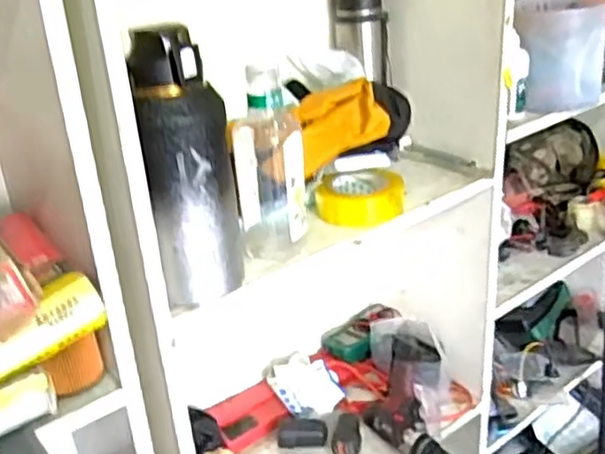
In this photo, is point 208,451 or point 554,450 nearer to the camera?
point 208,451

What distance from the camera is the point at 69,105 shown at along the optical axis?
60.0 centimetres

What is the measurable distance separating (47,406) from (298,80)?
725 mm

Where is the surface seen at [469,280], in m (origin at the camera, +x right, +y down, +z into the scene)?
(0.312, 0.100, 1.255)

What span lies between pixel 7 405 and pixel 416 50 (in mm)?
856

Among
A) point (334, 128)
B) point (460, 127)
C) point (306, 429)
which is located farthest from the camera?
point (306, 429)

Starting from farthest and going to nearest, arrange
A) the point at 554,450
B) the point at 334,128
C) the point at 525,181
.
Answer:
the point at 554,450 > the point at 525,181 > the point at 334,128

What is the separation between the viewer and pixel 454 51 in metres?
1.102

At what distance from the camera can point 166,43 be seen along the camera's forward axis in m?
0.677

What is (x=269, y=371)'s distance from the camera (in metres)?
1.332

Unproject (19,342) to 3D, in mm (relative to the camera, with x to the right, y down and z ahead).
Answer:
(-253, 103, 588)

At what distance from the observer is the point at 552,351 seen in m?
1.556

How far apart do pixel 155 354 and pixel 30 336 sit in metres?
0.196

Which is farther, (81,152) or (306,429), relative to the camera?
(306,429)

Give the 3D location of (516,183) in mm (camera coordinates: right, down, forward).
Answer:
(478, -98, 1506)

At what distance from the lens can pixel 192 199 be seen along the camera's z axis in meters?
0.721

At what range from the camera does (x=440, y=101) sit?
115.0 centimetres

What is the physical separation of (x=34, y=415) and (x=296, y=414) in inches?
27.92

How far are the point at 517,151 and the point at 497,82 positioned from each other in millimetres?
492

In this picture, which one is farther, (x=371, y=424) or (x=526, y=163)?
(x=526, y=163)

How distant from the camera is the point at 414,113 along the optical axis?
1194mm

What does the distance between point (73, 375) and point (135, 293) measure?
0.109m

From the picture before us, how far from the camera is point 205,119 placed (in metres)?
0.700
